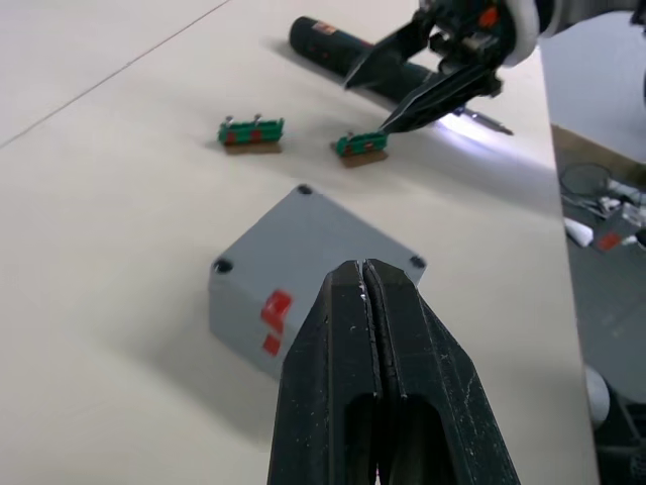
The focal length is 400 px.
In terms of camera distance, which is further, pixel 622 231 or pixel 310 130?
pixel 622 231

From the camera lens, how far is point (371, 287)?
0.255ft

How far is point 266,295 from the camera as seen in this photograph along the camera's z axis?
159 mm

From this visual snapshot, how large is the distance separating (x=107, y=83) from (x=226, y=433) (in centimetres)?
26.5

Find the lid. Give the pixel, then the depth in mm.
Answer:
(318, 232), 188 mm

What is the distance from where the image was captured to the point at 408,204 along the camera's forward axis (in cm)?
29.8

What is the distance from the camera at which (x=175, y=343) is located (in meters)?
0.185

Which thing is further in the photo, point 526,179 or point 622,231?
point 622,231

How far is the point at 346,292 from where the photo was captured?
0.242ft

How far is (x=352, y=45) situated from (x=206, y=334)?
0.303 metres

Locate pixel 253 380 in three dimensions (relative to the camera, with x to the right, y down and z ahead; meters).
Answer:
(-0.032, 0.064, 0.184)

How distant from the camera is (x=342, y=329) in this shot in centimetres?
6.6

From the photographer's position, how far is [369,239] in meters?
0.195

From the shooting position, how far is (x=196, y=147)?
0.274 m

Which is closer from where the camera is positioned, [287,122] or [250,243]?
[250,243]

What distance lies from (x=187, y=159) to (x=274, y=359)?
6.18 inches

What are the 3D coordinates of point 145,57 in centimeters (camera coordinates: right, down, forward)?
(-14.7, -15.4, 32.5)

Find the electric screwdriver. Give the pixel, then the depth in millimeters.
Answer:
(337, 45), 370 millimeters

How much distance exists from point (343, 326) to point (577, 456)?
220 millimetres
